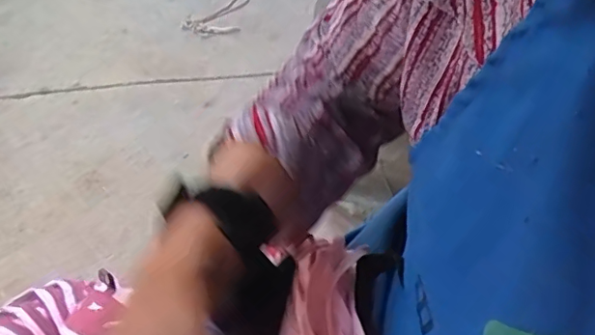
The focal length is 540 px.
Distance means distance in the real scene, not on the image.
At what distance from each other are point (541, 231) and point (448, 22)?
4.47 inches

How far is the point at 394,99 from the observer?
338 millimetres

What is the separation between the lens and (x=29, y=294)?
0.80m

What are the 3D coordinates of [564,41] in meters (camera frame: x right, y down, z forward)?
(0.096, -0.045, 0.189)

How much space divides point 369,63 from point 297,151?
68 mm

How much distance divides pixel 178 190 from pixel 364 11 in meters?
0.91

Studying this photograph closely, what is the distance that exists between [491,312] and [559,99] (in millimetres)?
101

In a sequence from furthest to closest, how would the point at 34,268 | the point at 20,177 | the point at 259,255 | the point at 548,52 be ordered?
the point at 20,177, the point at 34,268, the point at 259,255, the point at 548,52

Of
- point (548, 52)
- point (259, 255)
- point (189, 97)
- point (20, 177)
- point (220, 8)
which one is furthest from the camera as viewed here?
point (220, 8)

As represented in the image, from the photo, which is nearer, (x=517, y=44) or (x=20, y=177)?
(x=517, y=44)

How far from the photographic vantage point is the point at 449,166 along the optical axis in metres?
0.26

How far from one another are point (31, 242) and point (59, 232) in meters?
0.05

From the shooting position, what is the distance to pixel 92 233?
1036 millimetres

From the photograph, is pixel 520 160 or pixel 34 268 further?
pixel 34 268

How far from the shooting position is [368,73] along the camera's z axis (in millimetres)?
329

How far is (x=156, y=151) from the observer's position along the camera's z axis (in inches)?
47.44

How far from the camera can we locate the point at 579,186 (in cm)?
18.7

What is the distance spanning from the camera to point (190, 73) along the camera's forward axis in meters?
1.41

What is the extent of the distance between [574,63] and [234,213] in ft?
0.58

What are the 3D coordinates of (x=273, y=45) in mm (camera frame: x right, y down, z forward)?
(-65, -334, 1475)

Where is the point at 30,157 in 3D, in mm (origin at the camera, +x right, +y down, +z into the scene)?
(-595, -22, 1229)

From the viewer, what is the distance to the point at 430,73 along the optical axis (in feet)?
0.92

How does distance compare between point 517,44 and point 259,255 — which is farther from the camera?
point 259,255
